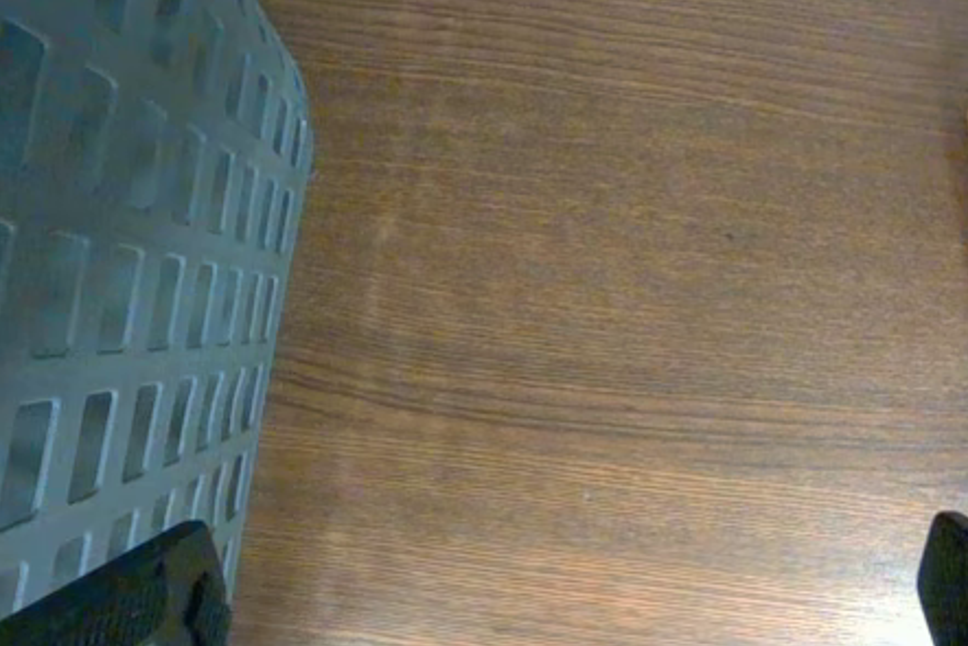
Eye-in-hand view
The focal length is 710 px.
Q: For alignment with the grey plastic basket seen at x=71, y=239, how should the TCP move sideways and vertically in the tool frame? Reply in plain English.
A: 12.5 cm left and 1.0 cm up, roughly.
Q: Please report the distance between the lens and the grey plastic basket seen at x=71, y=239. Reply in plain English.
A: Its depth is about 17.4 cm.
